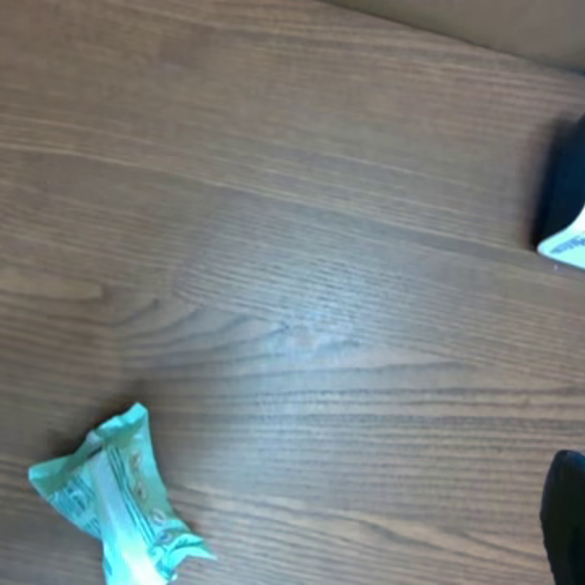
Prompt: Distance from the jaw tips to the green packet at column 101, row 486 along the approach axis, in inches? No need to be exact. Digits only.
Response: 6

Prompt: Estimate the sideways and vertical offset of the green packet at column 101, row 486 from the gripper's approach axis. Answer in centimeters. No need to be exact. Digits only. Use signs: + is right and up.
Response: (-9, -17)

